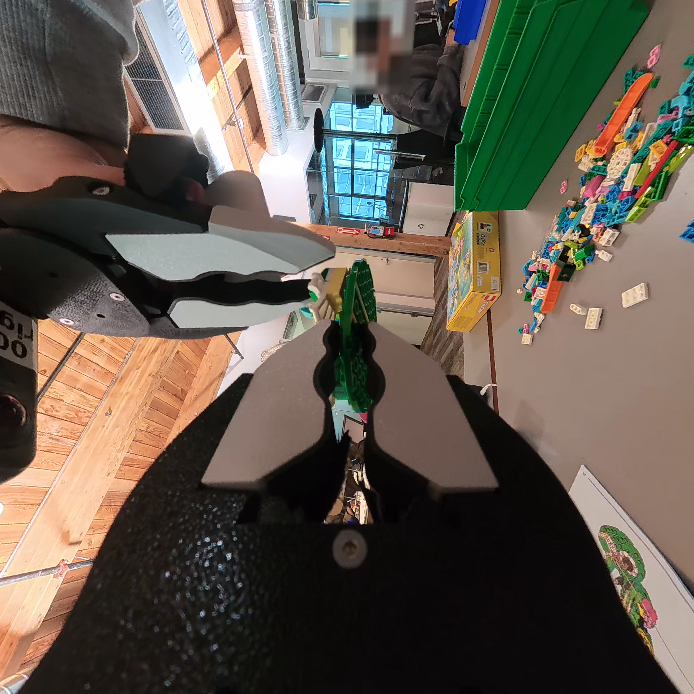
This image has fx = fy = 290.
[request] What's the spatial distance between the spot at x=280, y=180 and the spot at x=198, y=403, in meters? No need to be exact. Just the number.
[reply] 3.70
[request] What's the distance from my viewpoint to the spot at x=504, y=354, in meters? No need to be exact. Just the number.
[reply] 0.56
[request] Can you tell how much farther the camera is from the spot at x=73, y=525 than from the spot at x=675, y=47, in meters? No need to be exact. Just the number.
[reply] 2.03
[request] Pick the farther one: the spot at x=198, y=403 or the spot at x=97, y=676.
[reply] spot at x=198, y=403
[request] Find the depth of the spot at x=280, y=180. Measure in meters. No need to be exact. Just the number.
[reply] 4.74
[request] The spot at x=334, y=495 is how far from the camera, in meters? No need to be exact. Just the number.
[reply] 0.33
[request] What's the length of the vector from the spot at x=334, y=495 to the spot at x=504, y=354, in meters? No need to be exact. Just the number.
[reply] 0.42
